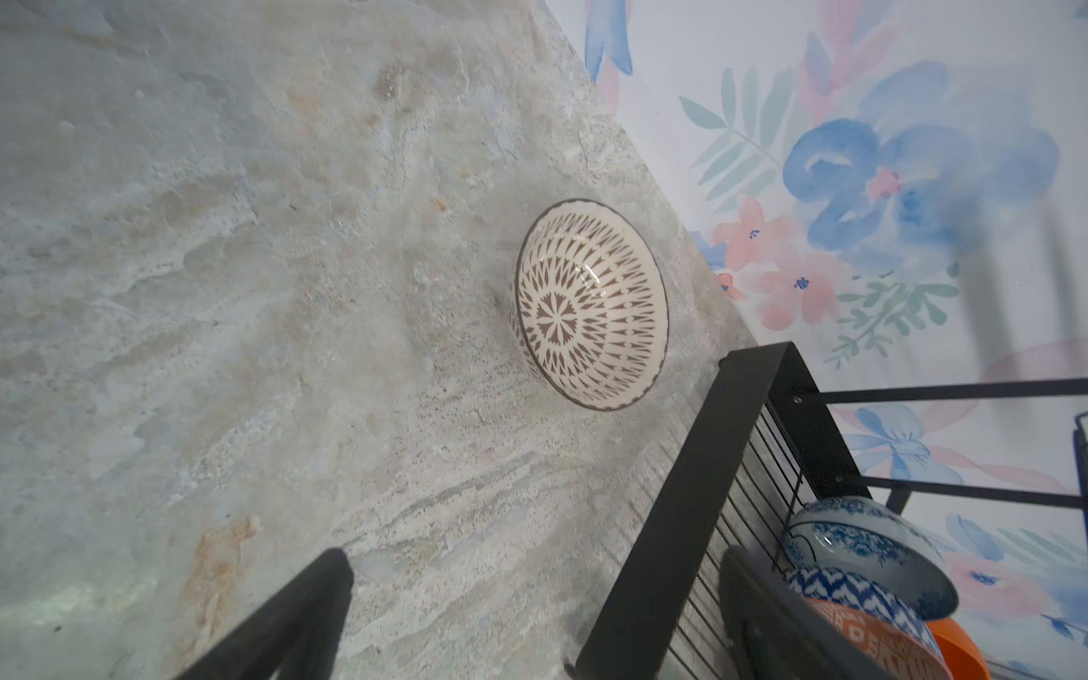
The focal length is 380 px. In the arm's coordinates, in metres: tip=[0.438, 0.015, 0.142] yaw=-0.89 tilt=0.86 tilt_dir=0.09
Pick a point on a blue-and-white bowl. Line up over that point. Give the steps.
Blue-and-white bowl: at (848, 534)
Where the gripper would land: (396, 502)
Gap right in the picture ≈ 0.348 m
Gap up in the picture ≈ -0.044 m
Picture right, in the arm's axes = (cos(yaw), sin(yaw)) = (cos(-0.89), sin(-0.89)) = (0.629, -0.777)
Picture up, in the arm's axes = (-sin(yaw), cos(yaw)) = (0.777, 0.629)
Move = gap right × picture right + gap up × picture up = 0.348 × (0.629, -0.777) + (-0.044) × (0.777, 0.629) = (0.185, -0.298) m
Goal = tip + move = (0.438, 0.015) + (0.185, -0.298) = (0.623, -0.283) m
Length of the move = √(0.185² + (-0.298)²) = 0.351 m
Lined up before moving (within 0.02 m)? 0.351 ≥ 0.02, so no
